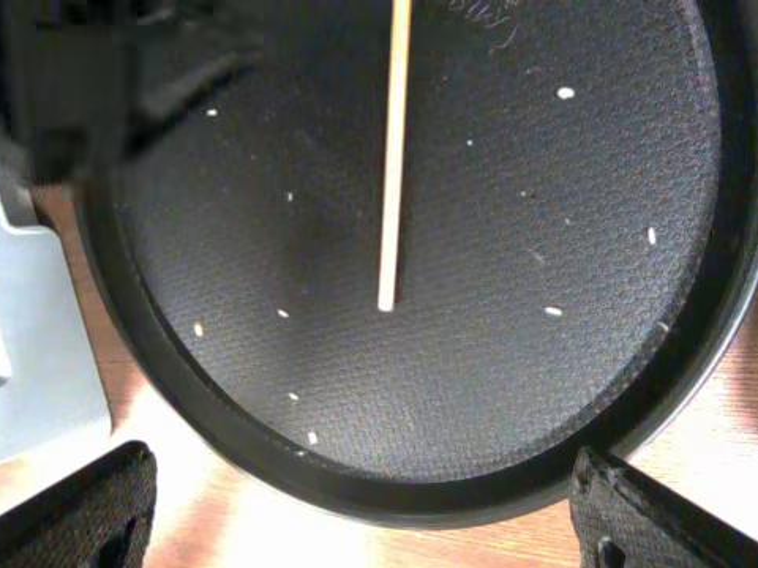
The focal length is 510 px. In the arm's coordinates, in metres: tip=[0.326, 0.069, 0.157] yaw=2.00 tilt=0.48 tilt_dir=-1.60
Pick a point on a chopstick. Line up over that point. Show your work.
Chopstick: at (397, 158)
Spot straight below the gripper: (510, 289)
Error right in the image ≈ -0.057 m
Error up in the image ≈ 0.059 m
Image right, in the arm's axes = (cos(yaw), sin(yaw)) = (cos(2.00), sin(2.00)) = (-0.416, 0.909)
Image up, in the arm's axes = (-sin(yaw), cos(yaw)) = (-0.909, -0.416)
Move = error right · image right + error up · image up = -0.057 · (-0.416, 0.909) + 0.059 · (-0.909, -0.416) = (-0.030, -0.076) m
Goal = tip + move = (0.326, 0.069) + (-0.030, -0.076) = (0.296, -0.007) m
Distance to move = √((-0.030)² + (-0.076)²) = 0.082 m
Already lined up (within 0.02 m)? 0.082 ≥ 0.02, so no
